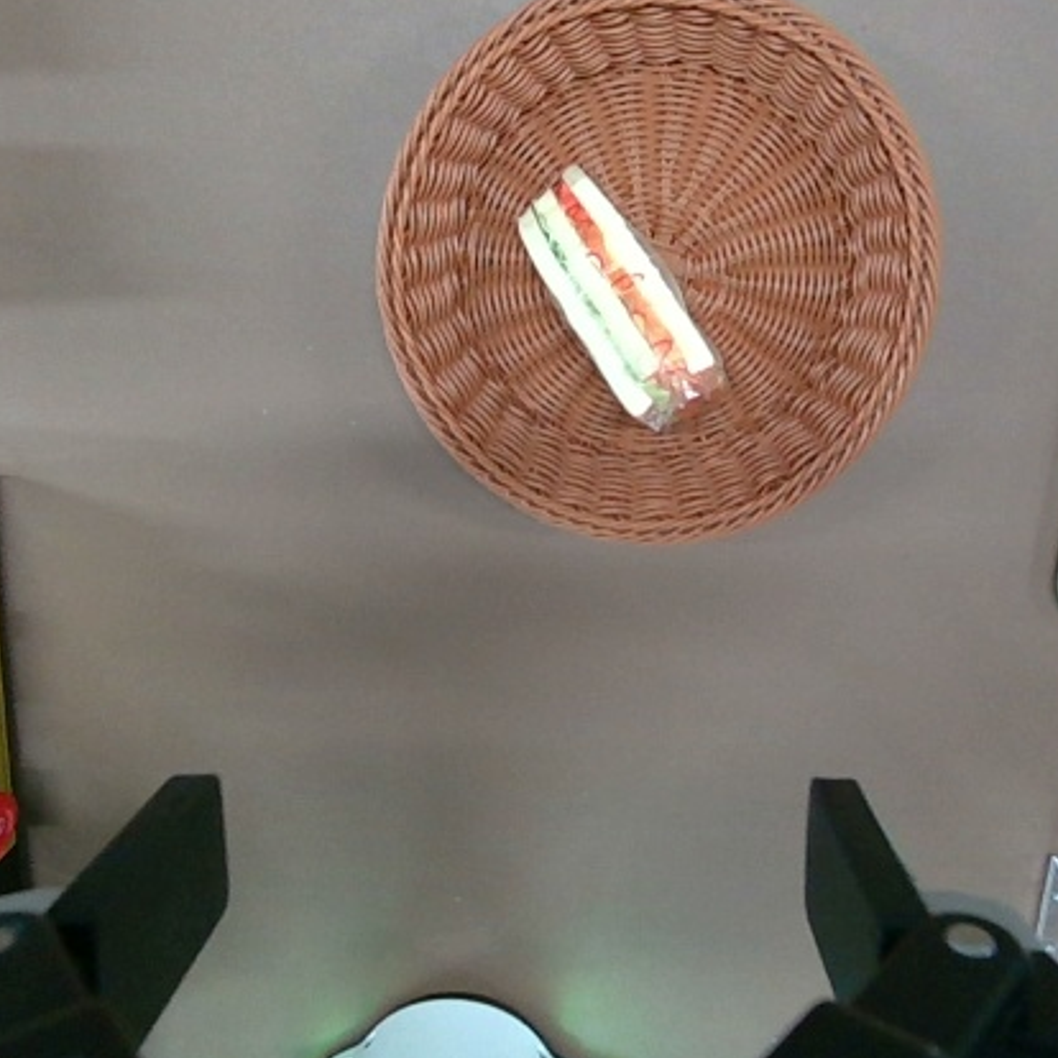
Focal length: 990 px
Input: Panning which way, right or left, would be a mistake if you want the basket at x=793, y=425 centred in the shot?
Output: Left.
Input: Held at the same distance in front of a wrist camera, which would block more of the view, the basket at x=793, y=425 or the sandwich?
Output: The basket.
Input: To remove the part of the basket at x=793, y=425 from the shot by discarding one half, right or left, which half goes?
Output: Right.
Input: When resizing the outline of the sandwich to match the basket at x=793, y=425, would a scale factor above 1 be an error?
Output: No.
